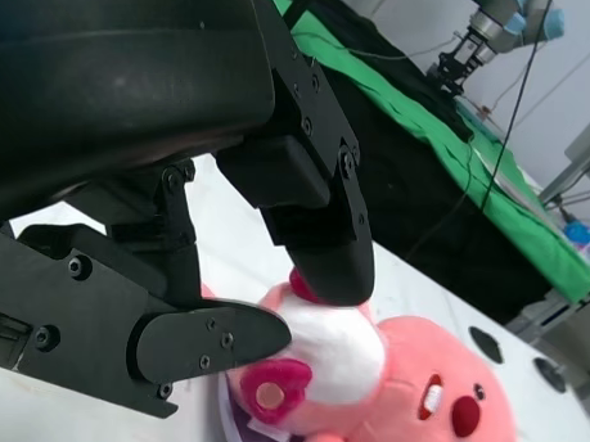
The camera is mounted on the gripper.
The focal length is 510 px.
Q: Checking: how far is the doll located at column 405, row 423 from my camera right now (cm)? Answer in JSON.
A: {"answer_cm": 26.5}
Q: The surface at column 588, row 176 vs the surface at column 447, row 152, which is nearer the lens? Answer in JSON.
A: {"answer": "surface at column 447, row 152"}
Q: depth from camera for the surface at column 59, row 157
In cm, please. Answer in JSON.
A: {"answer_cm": 6.1}
Q: depth from camera for the surface at column 282, row 429
In cm, please. Answer in JSON.
A: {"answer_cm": 27.0}
Q: What distance separates the surface at column 458, row 210 from the camera (cm)? Answer in JSON.
A: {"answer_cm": 92.6}
Q: how far away is the surface at column 67, row 130 from the camera in this shot
In cm, please. Answer in JSON.
A: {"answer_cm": 6.0}
Q: How far is the surface at column 67, row 130 to the doll located at column 405, row 423 (cm)? Answer in JSON.
A: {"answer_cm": 25.2}
Q: Compute the norm of the vector from the surface at column 282, row 429 to the surface at column 44, row 338. In cm, please. Answer in JSON.
A: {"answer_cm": 20.8}
